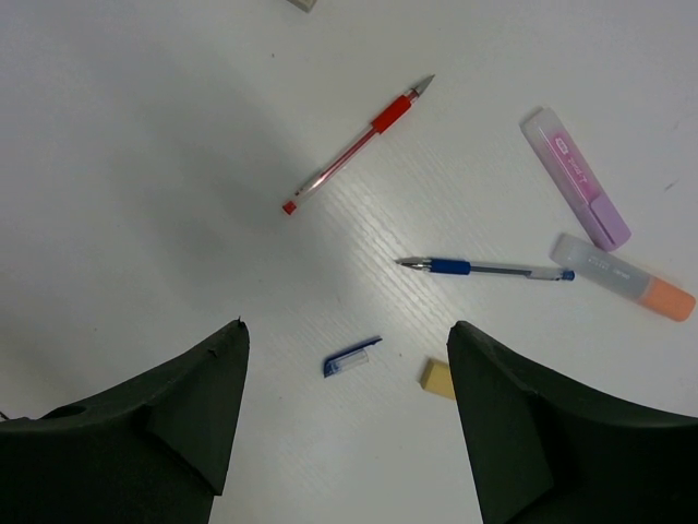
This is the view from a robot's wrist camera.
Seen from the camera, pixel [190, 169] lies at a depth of 29 cm.
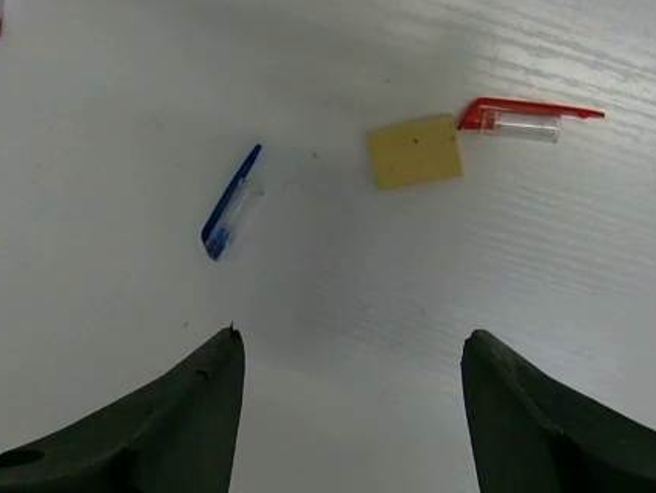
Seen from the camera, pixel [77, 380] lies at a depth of 29 cm.
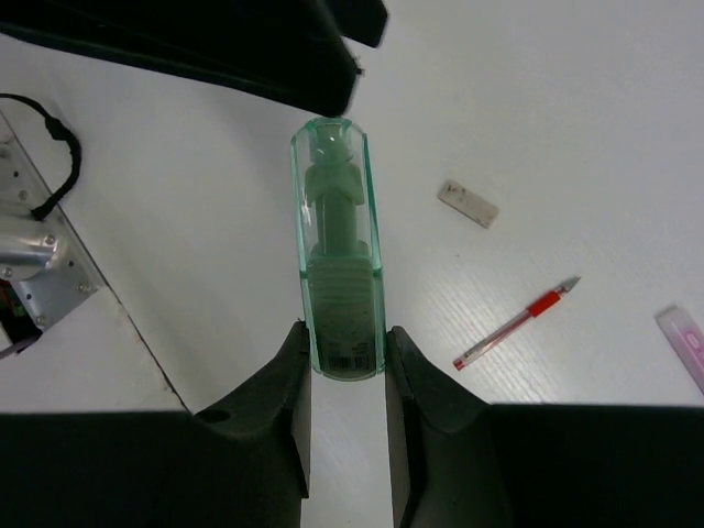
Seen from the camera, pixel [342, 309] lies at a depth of 13 cm.
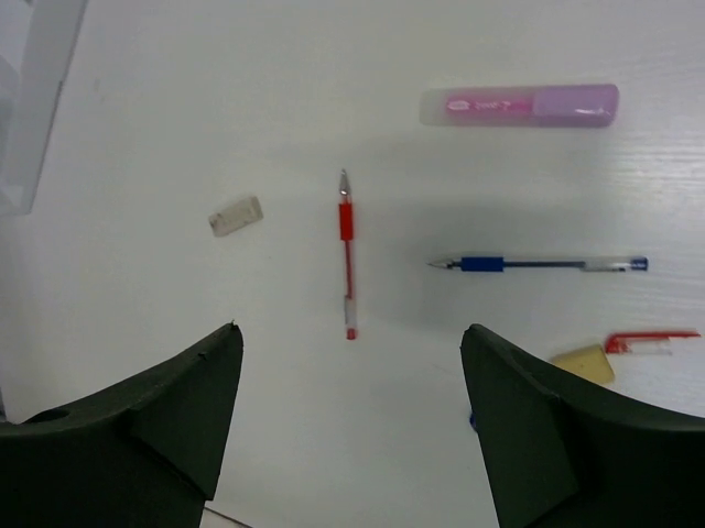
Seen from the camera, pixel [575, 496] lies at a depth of 7 cm.
